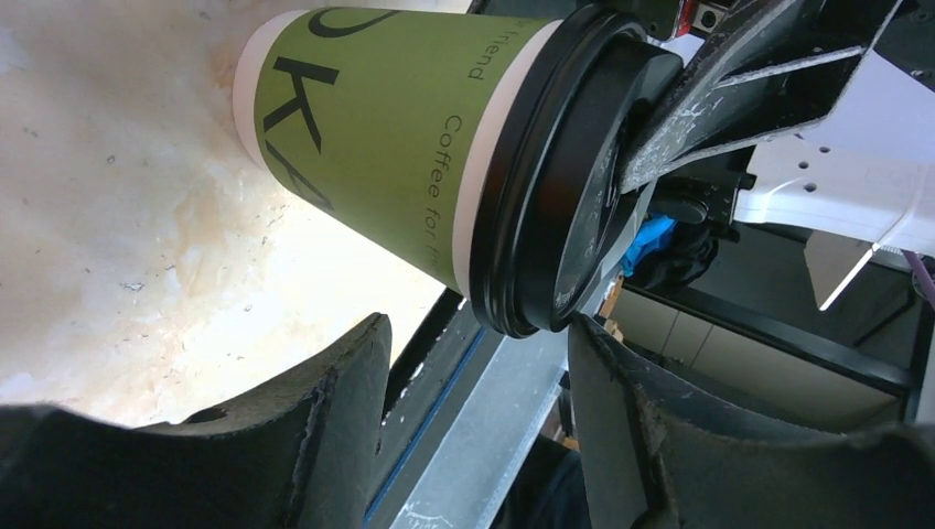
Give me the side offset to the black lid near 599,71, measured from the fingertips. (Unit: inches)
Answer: right 1.0
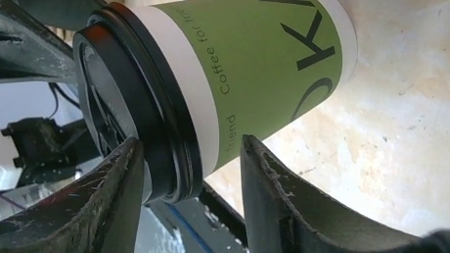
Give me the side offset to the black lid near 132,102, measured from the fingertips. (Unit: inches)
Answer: left 0.8
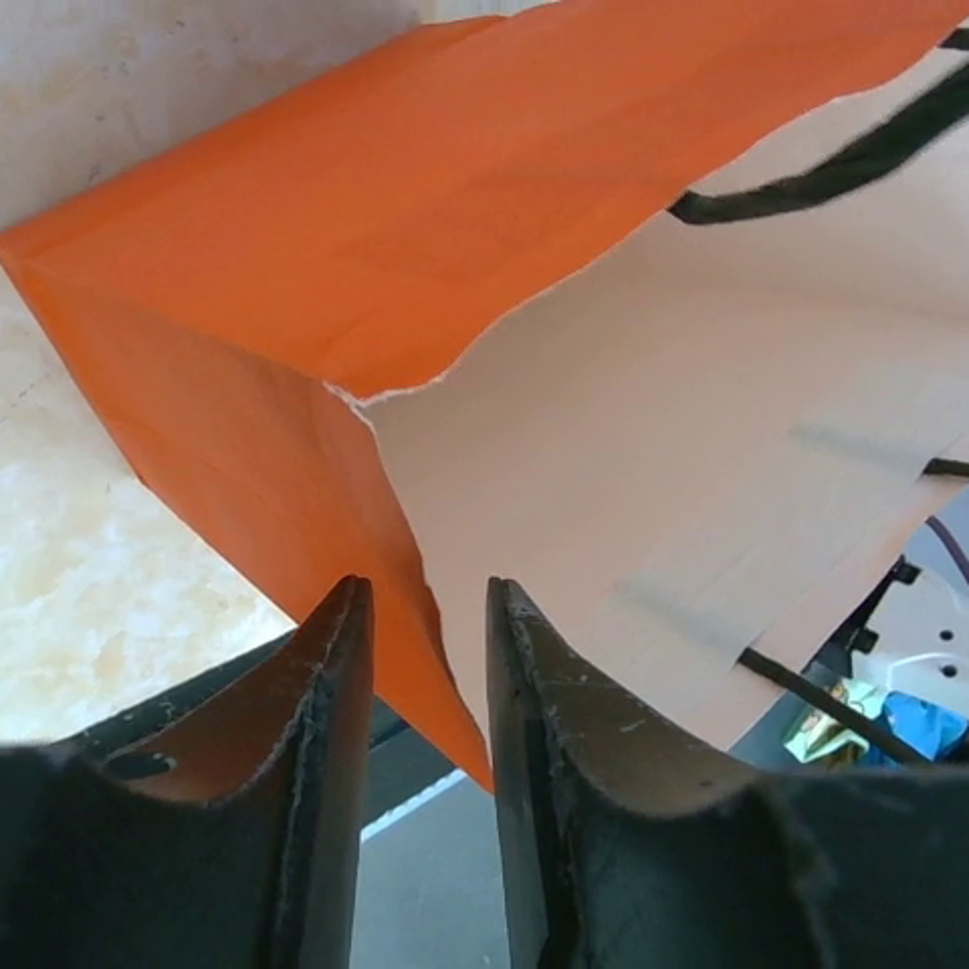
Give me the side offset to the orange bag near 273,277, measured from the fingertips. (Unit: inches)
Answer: left 1.1
